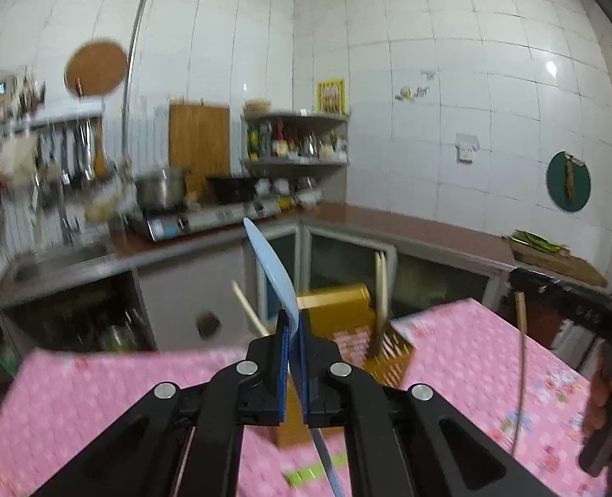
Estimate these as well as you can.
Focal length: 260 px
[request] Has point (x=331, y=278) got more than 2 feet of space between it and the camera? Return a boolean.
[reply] True
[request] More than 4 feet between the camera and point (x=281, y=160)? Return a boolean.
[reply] True
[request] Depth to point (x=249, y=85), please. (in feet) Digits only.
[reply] 5
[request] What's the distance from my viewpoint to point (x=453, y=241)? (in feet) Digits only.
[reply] 4
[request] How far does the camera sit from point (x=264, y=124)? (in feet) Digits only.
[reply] 5
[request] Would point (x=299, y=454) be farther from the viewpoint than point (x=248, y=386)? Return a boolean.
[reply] True
